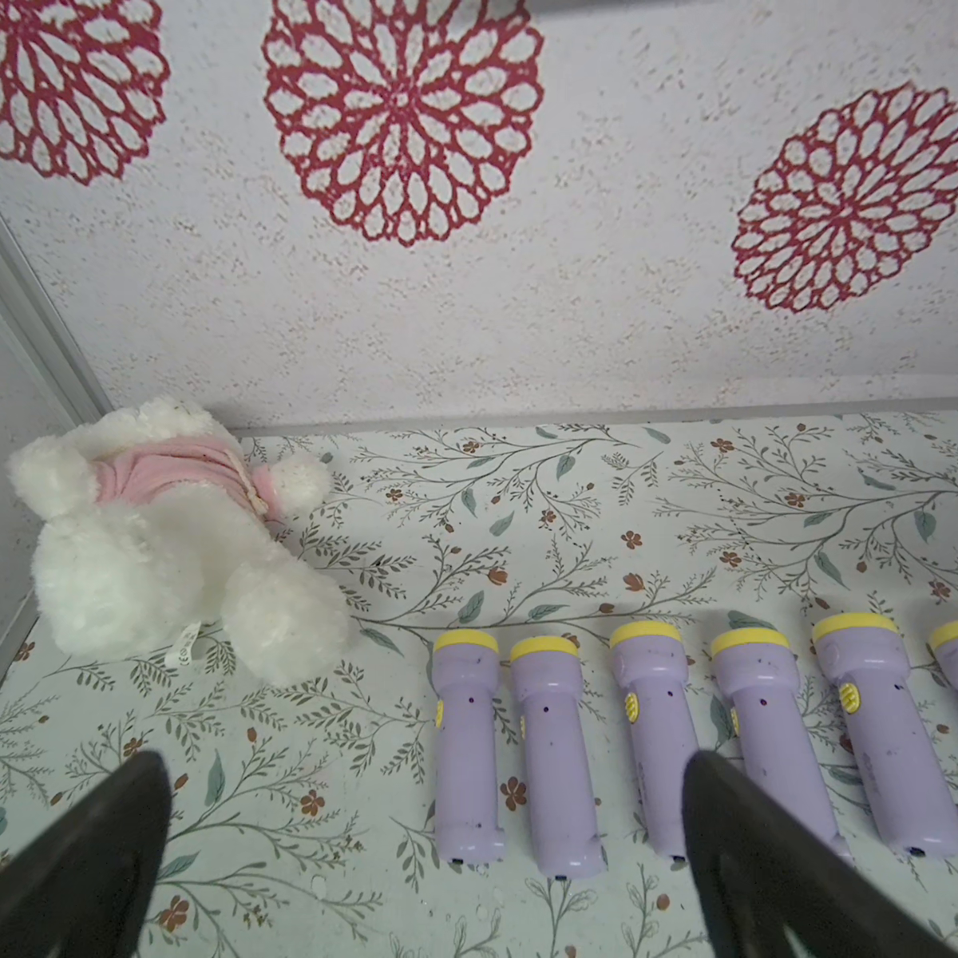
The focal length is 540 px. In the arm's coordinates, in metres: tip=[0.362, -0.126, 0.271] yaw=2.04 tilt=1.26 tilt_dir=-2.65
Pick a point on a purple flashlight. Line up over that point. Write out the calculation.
Purple flashlight: at (546, 667)
Where the gripper would land: (474, 956)
Gap right in the picture ≈ 0.053 m
Gap up in the picture ≈ 0.125 m
Picture right, in the arm's axes = (cos(yaw), sin(yaw)) = (cos(2.04), sin(2.04)) = (-0.452, 0.892)
Picture up, in the arm's axes = (-sin(yaw), cos(yaw)) = (-0.892, -0.452)
Move = gap right × picture right + gap up × picture up = 0.053 × (-0.452, 0.892) + 0.125 × (-0.892, -0.452) = (-0.135, -0.009) m
Target = tip + move = (0.362, -0.126) + (-0.135, -0.009) = (0.227, -0.135) m
Length of the move = √((-0.135)² + (-0.009)²) = 0.135 m
Lined up already (within 0.02 m)? 0.135 ≥ 0.02, so no
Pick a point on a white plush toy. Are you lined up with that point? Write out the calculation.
White plush toy: at (158, 556)
Where the gripper would land: (474, 956)
Gap right in the picture ≈ -0.151 m
Gap up in the picture ≈ 0.137 m
Picture right, in the arm's axes = (cos(yaw), sin(yaw)) = (cos(2.04), sin(2.04)) = (-0.452, 0.892)
Picture up, in the arm's axes = (-sin(yaw), cos(yaw)) = (-0.892, -0.452)
Move = gap right × picture right + gap up × picture up = -0.151 × (-0.452, 0.892) + 0.137 × (-0.892, -0.452) = (-0.054, -0.197) m
Target = tip + move = (0.362, -0.126) + (-0.054, -0.197) = (0.308, -0.323) m
Length of the move = √((-0.054)² + (-0.197)²) = 0.204 m
Lined up (within 0.02 m)? 0.204 ≥ 0.02, so no
